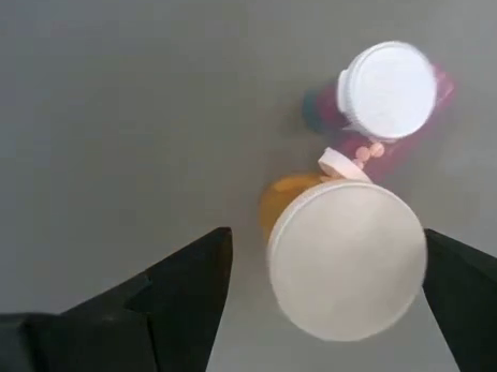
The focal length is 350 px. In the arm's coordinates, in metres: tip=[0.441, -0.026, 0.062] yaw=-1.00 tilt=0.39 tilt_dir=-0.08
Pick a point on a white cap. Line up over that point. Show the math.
White cap: at (347, 258)
Spot straight below the gripper: (326, 243)
Error right in the image ~ 0.000 m
Error up in the image ~ 0.000 m
Image right, in the arm's axes = (cos(yaw), sin(yaw)) = (cos(-1.00), sin(-1.00)) = (0.540, -0.841)
Image up, in the arm's axes = (-sin(yaw), cos(yaw)) = (0.841, 0.540)
Move = error right * image right + error up * image up = 0.000 * (0.540, -0.841) + 0.000 * (0.841, 0.540) = (0.000, 0.000) m
New position = tip + move = (0.441, -0.026) + (0.000, 0.000) = (0.441, -0.026) m
Distance to move = sqrt(0.000**2 + 0.000**2) = 0.000 m
Lined up already (within 0.02 m)? 0.000 < 0.02, so yes
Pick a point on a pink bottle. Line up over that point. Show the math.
Pink bottle: at (388, 88)
Spot straight below the gripper: (326, 243)
Error right in the image ~ 0.012 m
Error up in the image ~ 0.046 m
Image right, in the arm's axes = (cos(yaw), sin(yaw)) = (cos(-1.00), sin(-1.00)) = (0.540, -0.841)
Image up, in the arm's axes = (-sin(yaw), cos(yaw)) = (0.841, 0.540)
Move = error right * image right + error up * image up = 0.012 * (0.540, -0.841) + 0.046 * (0.841, 0.540) = (0.045, 0.015) m
New position = tip + move = (0.441, -0.026) + (0.045, 0.015) = (0.486, -0.011) m
Distance to move = sqrt(0.045**2 + 0.015**2) = 0.047 m
Lined up already (within 0.02 m)? 0.047 >= 0.02, so no
